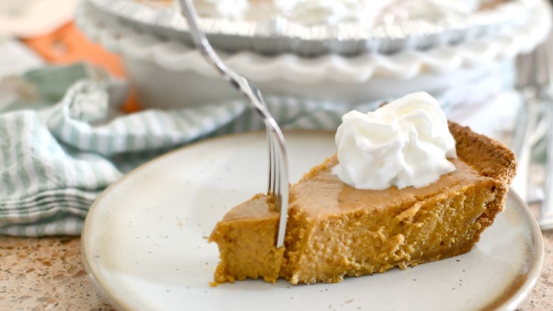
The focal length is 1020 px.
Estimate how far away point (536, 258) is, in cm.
42.0
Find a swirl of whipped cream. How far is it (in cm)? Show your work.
Pixel: (395, 145)
Opposite edges: (338, 158), (449, 132)
Apparent size = √((449 - 338)² + (158 - 132)²) = 114 px
Physical size ≈ 4.9 cm
Distance = focal length × physical size / apparent size = 1020 × 4.9 / 114 = 43.8 cm
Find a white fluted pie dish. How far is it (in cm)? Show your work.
Pixel: (321, 73)
Opposite edges: (79, 25), (512, 66)
Apparent size = √((512 - 79)² + (66 - 25)²) = 435 px
Physical size ≈ 23.1 cm
Distance = focal length × physical size / apparent size = 1020 × 23.1 / 435 = 54.2 cm
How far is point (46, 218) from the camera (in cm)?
46.8
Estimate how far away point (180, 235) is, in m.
0.442
